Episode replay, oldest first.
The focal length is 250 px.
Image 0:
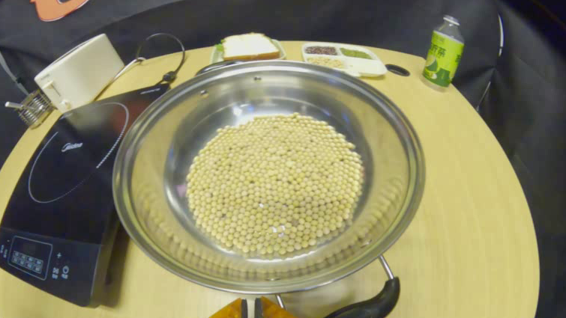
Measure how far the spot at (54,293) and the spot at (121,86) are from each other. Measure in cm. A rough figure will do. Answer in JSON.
{"estimate_cm": 54}
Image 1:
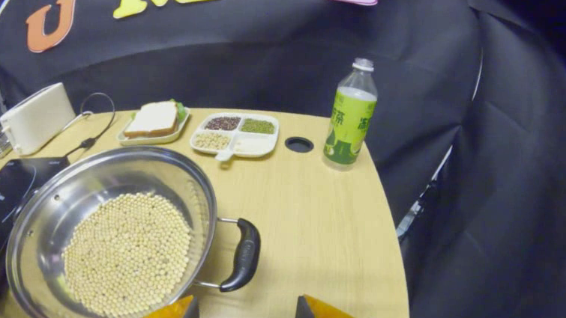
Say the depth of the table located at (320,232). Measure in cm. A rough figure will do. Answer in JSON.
{"estimate_cm": 30}
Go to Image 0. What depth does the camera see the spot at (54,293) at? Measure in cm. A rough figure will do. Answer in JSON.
{"estimate_cm": 11}
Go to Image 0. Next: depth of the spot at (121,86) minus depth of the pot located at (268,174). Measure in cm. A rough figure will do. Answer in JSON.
{"estimate_cm": 24}
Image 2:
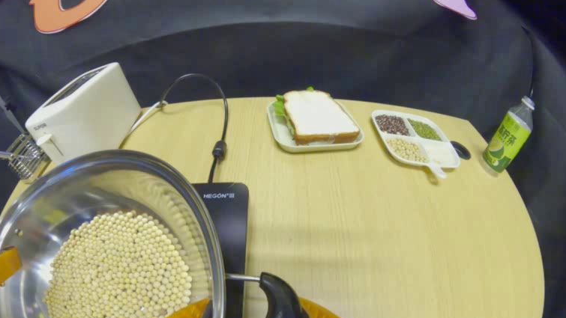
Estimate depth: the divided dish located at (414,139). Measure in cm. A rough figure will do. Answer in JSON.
{"estimate_cm": 40}
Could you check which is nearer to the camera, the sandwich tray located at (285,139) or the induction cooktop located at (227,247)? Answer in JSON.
{"estimate": "induction cooktop"}
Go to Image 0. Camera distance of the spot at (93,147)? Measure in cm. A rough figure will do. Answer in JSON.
{"estimate_cm": 25}
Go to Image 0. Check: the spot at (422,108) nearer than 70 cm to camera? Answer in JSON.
{"estimate": true}
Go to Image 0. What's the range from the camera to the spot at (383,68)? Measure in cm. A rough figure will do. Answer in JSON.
{"estimate_cm": 43}
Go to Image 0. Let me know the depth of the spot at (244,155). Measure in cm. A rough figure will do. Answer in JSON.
{"estimate_cm": 25}
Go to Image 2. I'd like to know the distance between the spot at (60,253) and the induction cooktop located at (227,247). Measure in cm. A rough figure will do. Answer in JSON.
{"estimate_cm": 19}
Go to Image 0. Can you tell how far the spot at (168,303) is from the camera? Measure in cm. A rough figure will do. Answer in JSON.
{"estimate_cm": 17}
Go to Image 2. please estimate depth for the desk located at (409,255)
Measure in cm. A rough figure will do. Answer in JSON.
{"estimate_cm": 25}
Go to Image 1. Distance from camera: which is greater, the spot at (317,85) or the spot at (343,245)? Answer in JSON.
{"estimate": "spot at (317,85)"}
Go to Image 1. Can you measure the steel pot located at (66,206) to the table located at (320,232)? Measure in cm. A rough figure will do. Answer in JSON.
{"estimate_cm": 37}
